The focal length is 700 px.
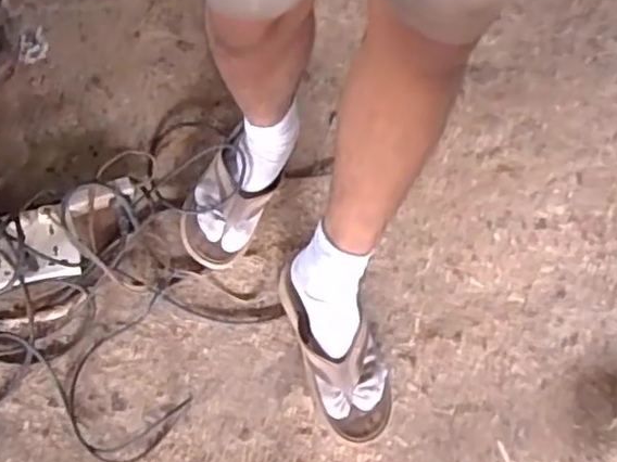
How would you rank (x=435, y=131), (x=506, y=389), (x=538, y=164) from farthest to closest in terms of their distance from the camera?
1. (x=538, y=164)
2. (x=506, y=389)
3. (x=435, y=131)

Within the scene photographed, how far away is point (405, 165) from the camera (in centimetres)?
80.8

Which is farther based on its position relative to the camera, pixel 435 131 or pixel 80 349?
pixel 80 349

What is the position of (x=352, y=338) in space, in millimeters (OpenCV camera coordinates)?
(55, 146, 956)

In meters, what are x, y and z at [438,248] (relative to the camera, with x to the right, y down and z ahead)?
(0.188, 0.030, 1.112)

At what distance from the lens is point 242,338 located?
3.339 ft

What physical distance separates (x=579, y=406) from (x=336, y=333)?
1.275ft

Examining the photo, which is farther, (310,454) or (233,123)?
(233,123)

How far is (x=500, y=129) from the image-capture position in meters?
1.20

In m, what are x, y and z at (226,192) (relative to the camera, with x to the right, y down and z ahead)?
(-0.122, -0.055, 1.014)

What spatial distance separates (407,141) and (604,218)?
21.06 inches

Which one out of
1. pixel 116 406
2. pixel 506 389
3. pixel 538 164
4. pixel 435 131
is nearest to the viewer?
pixel 435 131

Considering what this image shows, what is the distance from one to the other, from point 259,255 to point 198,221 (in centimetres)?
10.9

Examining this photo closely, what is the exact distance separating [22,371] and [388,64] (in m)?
0.64

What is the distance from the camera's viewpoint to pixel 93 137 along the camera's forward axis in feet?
3.52

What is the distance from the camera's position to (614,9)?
1.30m

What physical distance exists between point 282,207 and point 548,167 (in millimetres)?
424

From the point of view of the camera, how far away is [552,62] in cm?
126.3

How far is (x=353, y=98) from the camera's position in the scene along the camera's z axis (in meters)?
0.79

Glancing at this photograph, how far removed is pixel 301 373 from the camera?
101.8cm

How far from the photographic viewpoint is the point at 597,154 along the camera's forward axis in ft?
3.97

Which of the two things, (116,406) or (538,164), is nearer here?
(116,406)

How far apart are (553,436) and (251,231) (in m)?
0.52
